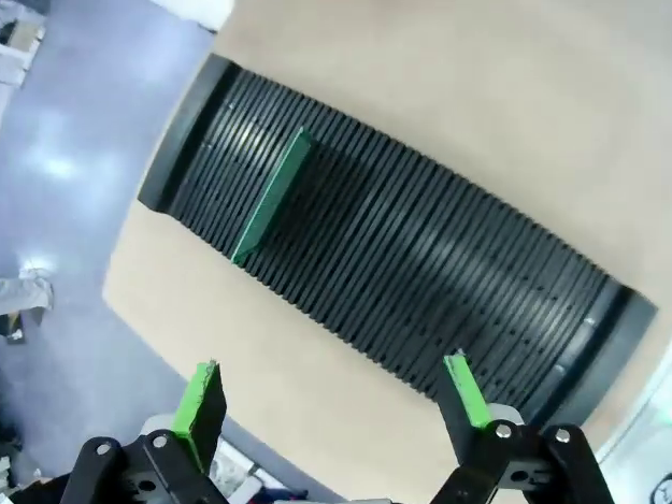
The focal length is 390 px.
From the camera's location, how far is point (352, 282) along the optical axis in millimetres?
341

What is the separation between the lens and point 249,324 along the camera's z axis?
15.46 inches

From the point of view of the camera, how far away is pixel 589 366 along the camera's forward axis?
261 mm

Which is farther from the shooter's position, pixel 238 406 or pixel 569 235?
pixel 238 406

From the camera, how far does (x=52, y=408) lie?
1815 mm

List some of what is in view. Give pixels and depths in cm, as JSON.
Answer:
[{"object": "circuit board", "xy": [272, 195], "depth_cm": 33.2}, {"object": "rack", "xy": [420, 274], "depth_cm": 32.3}]

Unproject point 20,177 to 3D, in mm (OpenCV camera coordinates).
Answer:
(-1981, -479, 1851)

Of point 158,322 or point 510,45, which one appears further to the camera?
point 158,322

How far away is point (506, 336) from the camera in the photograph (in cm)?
30.0

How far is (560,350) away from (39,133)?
2614mm

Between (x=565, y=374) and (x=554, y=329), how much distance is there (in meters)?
0.041

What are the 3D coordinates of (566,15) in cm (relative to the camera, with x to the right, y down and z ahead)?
(23.3, -24.1, 29.4)

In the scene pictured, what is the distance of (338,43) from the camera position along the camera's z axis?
364 millimetres

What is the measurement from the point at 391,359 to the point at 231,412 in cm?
20.5

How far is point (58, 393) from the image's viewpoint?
1.772m

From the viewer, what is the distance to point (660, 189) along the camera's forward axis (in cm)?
27.2

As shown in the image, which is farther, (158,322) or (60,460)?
(60,460)

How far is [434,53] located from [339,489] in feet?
1.520
